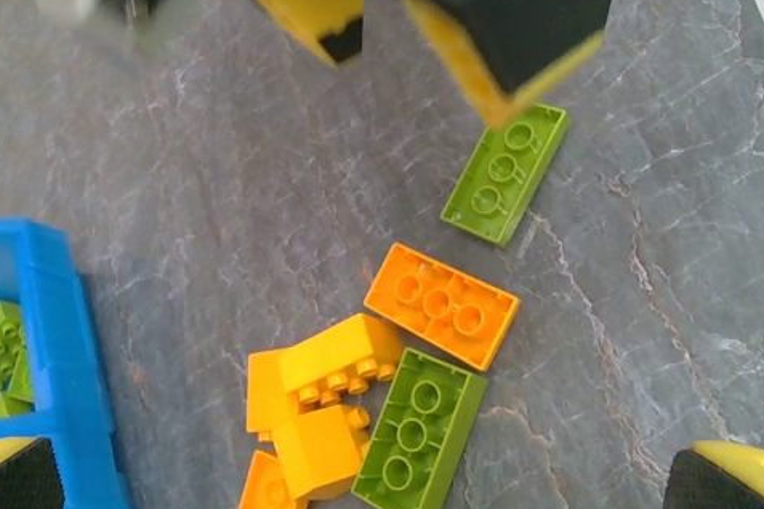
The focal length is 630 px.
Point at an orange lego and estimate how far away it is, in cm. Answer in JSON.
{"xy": [450, 308], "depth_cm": 25.9}
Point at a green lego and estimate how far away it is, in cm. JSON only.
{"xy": [430, 412], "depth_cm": 25.0}
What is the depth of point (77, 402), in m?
0.34
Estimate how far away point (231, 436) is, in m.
0.33
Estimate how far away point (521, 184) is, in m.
0.27
